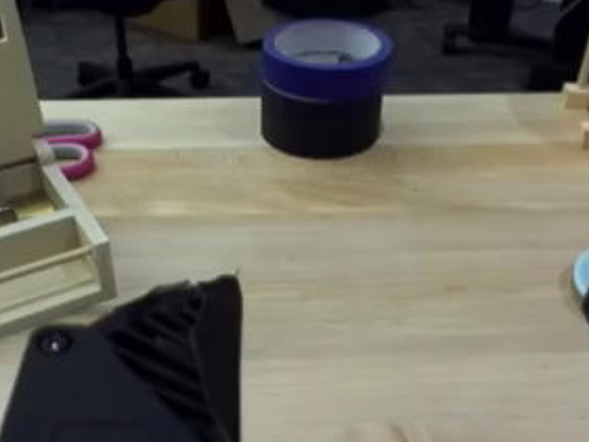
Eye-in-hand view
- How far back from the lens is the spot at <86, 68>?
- 99.3 in
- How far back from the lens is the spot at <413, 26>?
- 122.5 in
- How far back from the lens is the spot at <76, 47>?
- 113.7 in
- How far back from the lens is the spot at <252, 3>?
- 116.7 in
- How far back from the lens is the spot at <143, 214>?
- 20.4 in
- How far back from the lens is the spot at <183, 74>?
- 106.1 in
